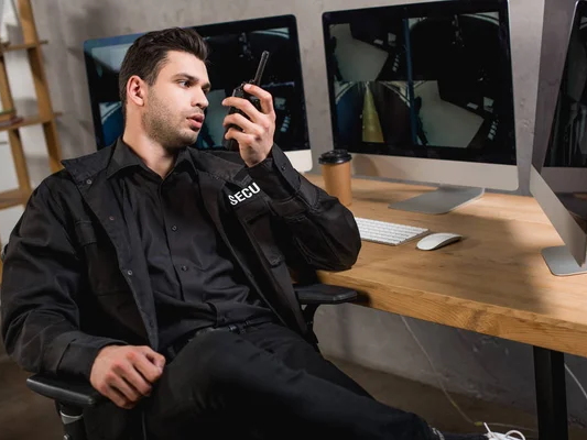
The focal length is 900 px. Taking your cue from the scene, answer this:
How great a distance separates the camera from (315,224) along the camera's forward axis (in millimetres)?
2039

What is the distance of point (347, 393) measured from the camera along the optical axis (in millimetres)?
1589

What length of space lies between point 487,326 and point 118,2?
2.55m

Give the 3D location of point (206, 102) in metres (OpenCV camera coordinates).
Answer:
(-0.21, -0.28, 2.19)

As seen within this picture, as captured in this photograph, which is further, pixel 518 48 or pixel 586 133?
pixel 518 48

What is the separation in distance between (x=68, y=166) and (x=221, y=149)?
0.71m

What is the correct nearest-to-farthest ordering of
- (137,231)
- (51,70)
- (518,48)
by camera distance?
(137,231) → (518,48) → (51,70)

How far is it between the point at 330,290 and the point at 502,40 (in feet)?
2.40

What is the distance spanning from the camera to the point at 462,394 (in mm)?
2976

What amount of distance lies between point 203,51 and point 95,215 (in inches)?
19.7

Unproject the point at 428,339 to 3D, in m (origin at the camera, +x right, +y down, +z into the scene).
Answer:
(0.46, 0.40, 3.04)

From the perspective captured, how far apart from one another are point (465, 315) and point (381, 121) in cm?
87

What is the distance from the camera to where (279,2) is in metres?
3.11

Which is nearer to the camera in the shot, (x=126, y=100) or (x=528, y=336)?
(x=528, y=336)

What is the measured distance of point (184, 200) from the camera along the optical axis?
84.2 inches

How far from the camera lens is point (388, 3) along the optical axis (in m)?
2.77

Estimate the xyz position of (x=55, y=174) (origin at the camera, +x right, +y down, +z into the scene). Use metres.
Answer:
(-0.55, -0.11, 2.11)

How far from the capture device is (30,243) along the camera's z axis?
1977mm

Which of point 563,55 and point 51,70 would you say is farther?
point 51,70

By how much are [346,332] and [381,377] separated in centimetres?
24

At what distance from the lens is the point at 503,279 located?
183cm

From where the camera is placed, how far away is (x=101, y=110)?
2865 mm

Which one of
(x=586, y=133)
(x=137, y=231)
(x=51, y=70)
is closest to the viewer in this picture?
(x=586, y=133)
